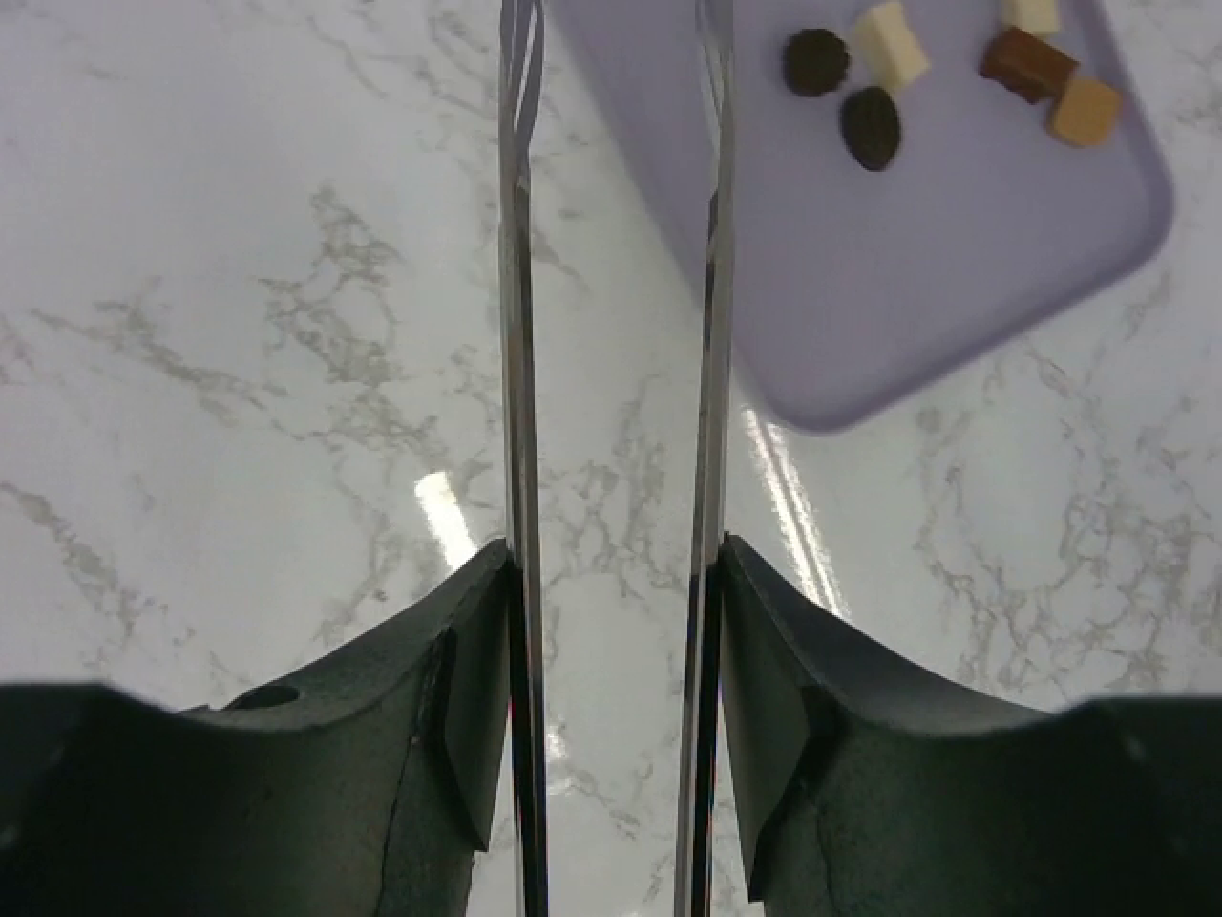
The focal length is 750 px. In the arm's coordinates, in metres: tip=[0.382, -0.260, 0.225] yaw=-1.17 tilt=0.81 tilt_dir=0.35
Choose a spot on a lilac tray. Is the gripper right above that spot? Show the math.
Lilac tray: at (875, 281)
Spot straight below the gripper: (594, 469)
Error right in the picture ≈ 0.133 m
Error up in the picture ≈ 0.089 m
Picture right, in the arm's axes = (cos(yaw), sin(yaw)) = (cos(-1.17), sin(-1.17)) = (0.390, -0.921)
Picture up, in the arm's axes = (-sin(yaw), cos(yaw)) = (0.921, 0.390)
Move = error right × picture right + error up × picture up = 0.133 × (0.390, -0.921) + 0.089 × (0.921, 0.390) = (0.134, -0.088) m
Target = tip + move = (0.382, -0.260) + (0.134, -0.088) = (0.516, -0.348) m
Distance to move = √(0.134² + (-0.088)²) = 0.160 m
Lined up (within 0.02 m)? 0.160 ≥ 0.02, so no
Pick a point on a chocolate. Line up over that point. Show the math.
Chocolate: at (1037, 71)
Spot straight below the gripper: (594, 469)
Error right in the picture ≈ 0.198 m
Error up in the picture ≈ 0.179 m
Picture right, in the arm's axes = (cos(yaw), sin(yaw)) = (cos(-1.17), sin(-1.17)) = (0.390, -0.921)
Picture up, in the arm's axes = (-sin(yaw), cos(yaw)) = (0.921, 0.390)
Move = error right × picture right + error up × picture up = 0.198 × (0.390, -0.921) + 0.179 × (0.921, 0.390) = (0.242, -0.113) m
Target = tip + move = (0.382, -0.260) + (0.242, -0.113) = (0.624, -0.373) m
Distance to move = √(0.242² + (-0.113)²) = 0.267 m
Lined up before the move (within 0.02 m)? 0.267 ≥ 0.02, so no
